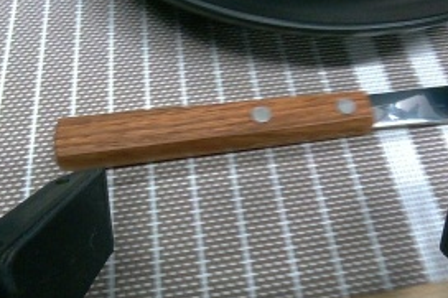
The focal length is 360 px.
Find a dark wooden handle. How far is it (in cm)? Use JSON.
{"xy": [134, 137], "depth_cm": 10.5}
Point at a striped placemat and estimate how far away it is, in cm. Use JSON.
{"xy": [259, 232], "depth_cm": 10.6}
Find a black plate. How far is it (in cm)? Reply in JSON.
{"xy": [331, 2], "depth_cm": 12.2}
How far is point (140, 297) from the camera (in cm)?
9.8
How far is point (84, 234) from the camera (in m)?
0.076
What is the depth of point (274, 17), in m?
0.107
